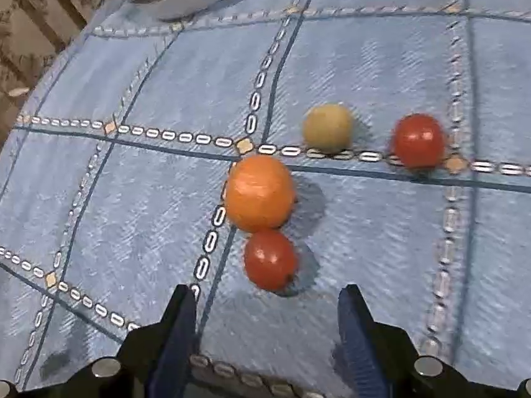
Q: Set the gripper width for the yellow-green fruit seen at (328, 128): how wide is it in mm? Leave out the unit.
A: 28
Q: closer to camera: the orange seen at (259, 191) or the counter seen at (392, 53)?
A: orange
